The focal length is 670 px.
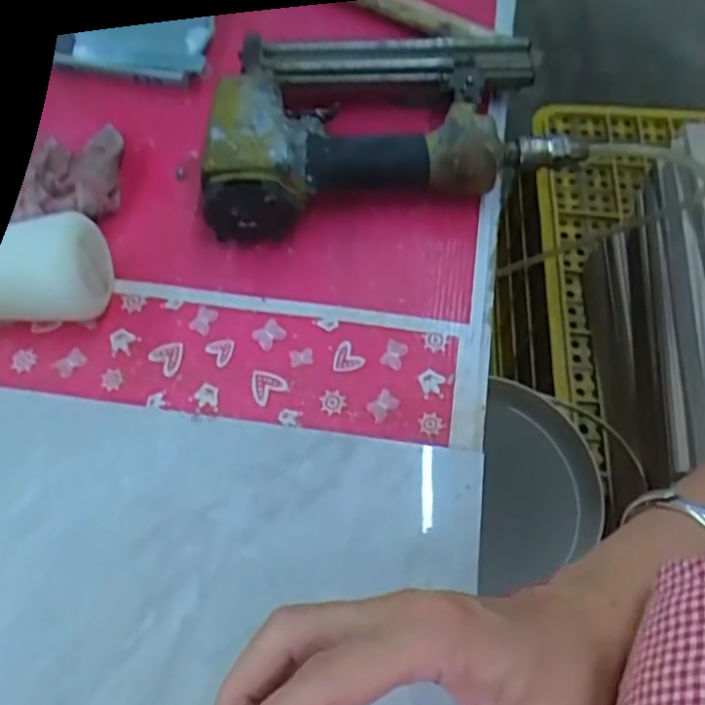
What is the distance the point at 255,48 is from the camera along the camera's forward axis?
48.5 cm

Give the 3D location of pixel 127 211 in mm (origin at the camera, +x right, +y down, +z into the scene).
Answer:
(-159, -99, 471)

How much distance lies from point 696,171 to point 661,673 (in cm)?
44.6

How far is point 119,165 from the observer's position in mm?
490

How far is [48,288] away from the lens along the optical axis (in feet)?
1.31

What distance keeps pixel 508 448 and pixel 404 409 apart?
0.44 m

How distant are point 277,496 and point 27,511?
0.14 m

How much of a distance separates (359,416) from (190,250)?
16.0 centimetres

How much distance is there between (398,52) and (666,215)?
317mm

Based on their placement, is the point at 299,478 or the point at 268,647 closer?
the point at 268,647

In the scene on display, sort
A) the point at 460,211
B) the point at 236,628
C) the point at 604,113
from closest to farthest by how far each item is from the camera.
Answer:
the point at 236,628 → the point at 460,211 → the point at 604,113

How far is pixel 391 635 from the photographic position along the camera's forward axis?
0.755 feet

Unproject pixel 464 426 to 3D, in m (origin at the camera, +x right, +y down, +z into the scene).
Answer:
(0.068, 0.045, 0.405)

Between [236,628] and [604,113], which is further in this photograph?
[604,113]

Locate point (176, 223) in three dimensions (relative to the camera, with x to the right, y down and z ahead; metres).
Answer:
(-0.122, -0.089, 0.462)

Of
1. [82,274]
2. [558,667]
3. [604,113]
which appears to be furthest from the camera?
[604,113]

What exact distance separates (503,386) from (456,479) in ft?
1.30

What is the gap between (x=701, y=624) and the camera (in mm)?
203

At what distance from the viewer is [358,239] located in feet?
1.46

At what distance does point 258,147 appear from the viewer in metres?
0.41

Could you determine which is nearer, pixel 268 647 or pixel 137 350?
pixel 268 647

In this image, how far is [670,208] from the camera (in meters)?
0.62

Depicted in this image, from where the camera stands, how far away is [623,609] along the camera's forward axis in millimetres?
258
